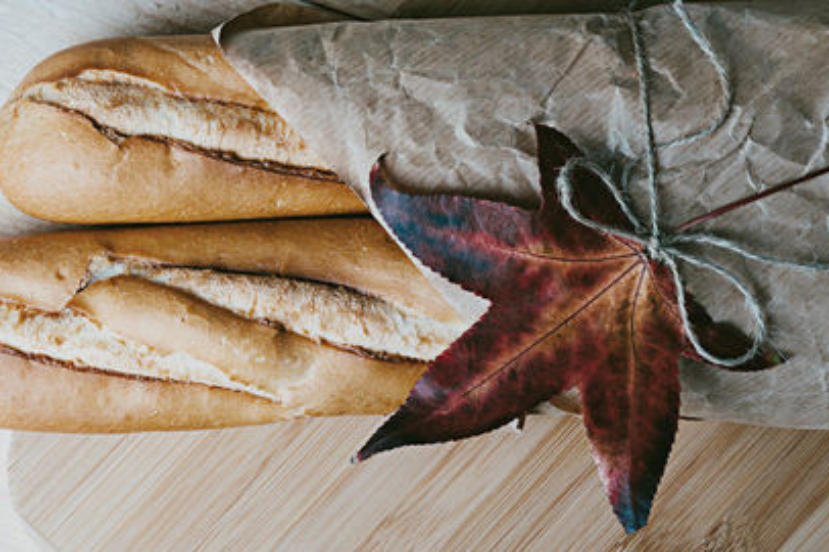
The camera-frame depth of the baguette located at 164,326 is 39.1 cm.
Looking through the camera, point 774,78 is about 36.7 cm away.
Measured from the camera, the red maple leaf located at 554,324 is 36.7 cm away.
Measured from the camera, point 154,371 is 40.3 cm away.
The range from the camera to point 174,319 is 39.1 cm.
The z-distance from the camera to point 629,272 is 36.3 cm.
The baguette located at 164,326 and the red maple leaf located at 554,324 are 12.9 cm apart.
